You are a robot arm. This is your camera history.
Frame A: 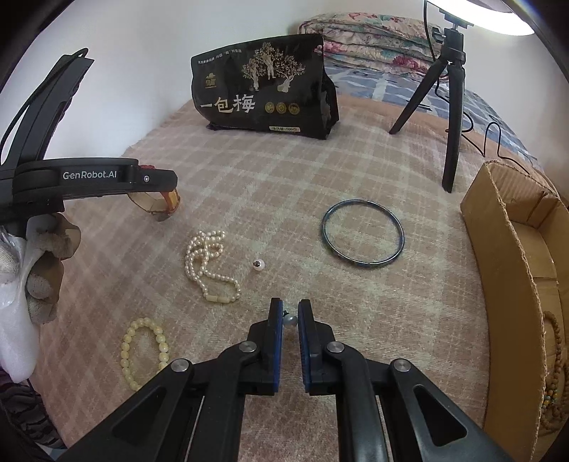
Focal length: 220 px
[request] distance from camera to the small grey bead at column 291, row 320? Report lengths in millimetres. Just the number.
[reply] 134
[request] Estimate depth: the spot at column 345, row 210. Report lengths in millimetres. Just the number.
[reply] 187
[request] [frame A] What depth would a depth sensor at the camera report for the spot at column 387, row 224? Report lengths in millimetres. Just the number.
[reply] 173
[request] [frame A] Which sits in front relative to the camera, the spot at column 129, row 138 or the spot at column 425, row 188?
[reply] spot at column 425, row 188
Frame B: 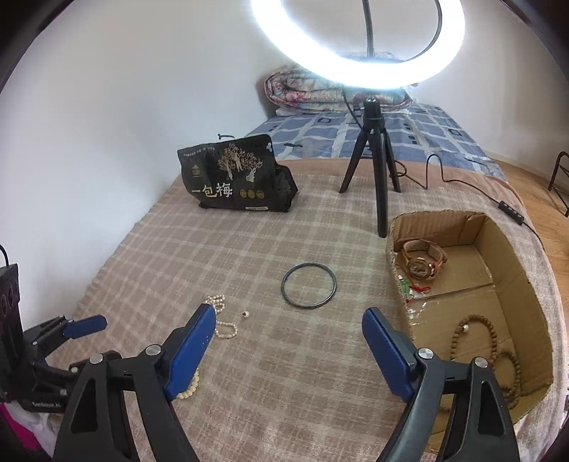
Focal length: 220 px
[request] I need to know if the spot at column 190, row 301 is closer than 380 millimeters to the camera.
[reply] Yes
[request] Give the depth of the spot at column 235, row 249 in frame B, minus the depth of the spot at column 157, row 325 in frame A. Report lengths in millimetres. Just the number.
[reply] 213
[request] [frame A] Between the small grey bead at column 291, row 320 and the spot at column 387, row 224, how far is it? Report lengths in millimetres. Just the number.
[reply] 114
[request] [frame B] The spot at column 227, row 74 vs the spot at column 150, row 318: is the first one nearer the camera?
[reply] No
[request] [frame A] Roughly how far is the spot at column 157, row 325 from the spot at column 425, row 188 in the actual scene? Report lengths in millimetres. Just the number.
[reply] 284
